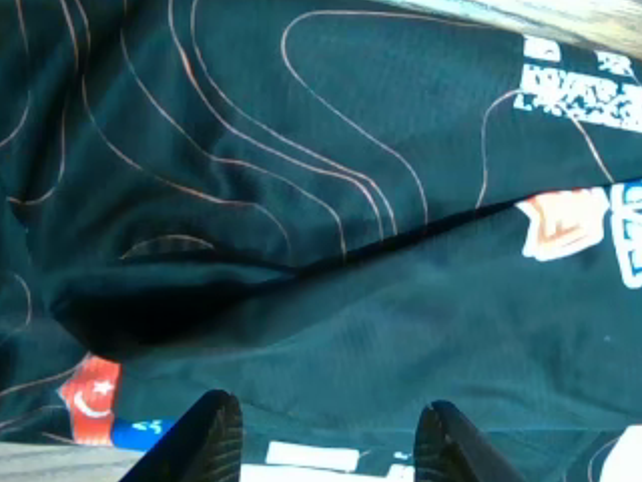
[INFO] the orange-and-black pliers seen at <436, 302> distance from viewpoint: no orange-and-black pliers in view
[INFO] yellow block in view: no
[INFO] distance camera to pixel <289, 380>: 0.20 m
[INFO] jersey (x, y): <291, 195>
